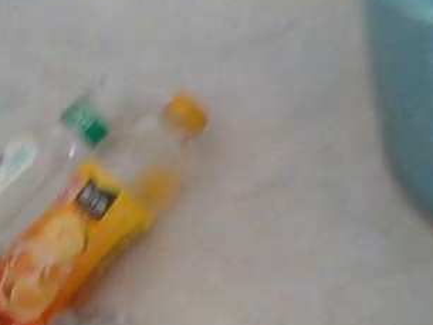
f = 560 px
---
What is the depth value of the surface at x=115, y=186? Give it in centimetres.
35.6
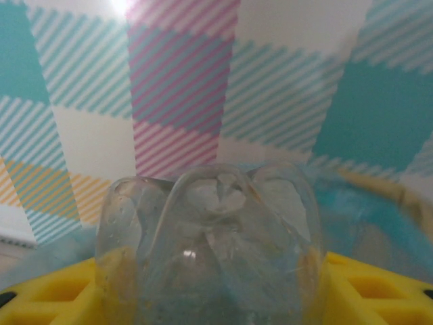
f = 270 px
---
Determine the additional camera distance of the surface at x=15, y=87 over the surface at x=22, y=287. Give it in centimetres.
19.7
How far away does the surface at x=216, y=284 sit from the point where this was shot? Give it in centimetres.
6.2
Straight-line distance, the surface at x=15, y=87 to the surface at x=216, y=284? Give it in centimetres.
30.0
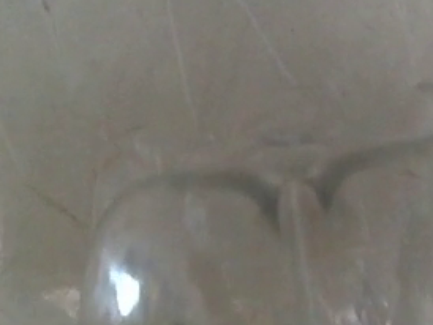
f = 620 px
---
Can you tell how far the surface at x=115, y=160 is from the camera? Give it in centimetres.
11.1
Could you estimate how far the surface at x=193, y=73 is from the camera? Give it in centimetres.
10.6
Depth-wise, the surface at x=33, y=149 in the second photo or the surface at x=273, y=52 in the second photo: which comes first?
surface at x=273, y=52 in the second photo
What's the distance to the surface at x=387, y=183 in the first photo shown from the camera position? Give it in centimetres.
36.6
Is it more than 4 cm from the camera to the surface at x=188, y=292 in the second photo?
Yes.
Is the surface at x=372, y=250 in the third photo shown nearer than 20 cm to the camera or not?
Yes.
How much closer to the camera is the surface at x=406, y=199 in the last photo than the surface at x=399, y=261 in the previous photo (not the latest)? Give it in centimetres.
4.4
